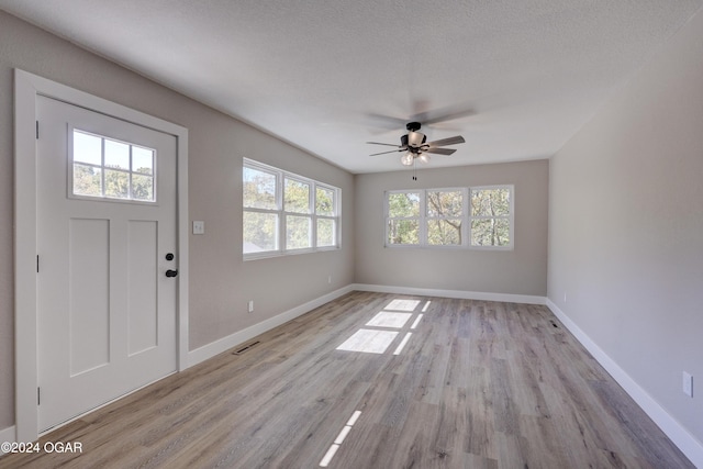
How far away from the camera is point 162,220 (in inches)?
104

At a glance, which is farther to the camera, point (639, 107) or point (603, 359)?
point (603, 359)

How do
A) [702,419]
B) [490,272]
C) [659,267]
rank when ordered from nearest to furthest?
[702,419]
[659,267]
[490,272]

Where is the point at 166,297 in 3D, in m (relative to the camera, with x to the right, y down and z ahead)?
(-1.59, 0.54, 2.68)

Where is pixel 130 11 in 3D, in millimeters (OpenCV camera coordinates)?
(-1226, -1235, 1734)

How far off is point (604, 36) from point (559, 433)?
248 cm

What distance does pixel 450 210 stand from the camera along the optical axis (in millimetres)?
5910

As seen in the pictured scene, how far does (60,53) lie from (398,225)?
5252mm

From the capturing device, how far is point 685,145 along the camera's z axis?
1811 millimetres

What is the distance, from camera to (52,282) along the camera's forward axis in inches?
77.8

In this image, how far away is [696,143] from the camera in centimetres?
172

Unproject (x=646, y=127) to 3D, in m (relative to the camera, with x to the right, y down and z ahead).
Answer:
(2.11, -0.76, 2.24)

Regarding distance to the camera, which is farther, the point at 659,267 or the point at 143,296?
the point at 143,296

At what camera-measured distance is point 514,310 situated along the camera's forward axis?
492 centimetres

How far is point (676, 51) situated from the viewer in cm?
192

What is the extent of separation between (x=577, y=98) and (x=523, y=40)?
1.30 metres

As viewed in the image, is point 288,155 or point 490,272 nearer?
point 288,155

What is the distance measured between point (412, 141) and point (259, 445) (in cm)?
301

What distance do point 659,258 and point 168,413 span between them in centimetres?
347

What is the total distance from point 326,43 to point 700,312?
265cm

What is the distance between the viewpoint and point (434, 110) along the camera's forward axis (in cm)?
313

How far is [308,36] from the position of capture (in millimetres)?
1970

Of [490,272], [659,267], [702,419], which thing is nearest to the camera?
[702,419]
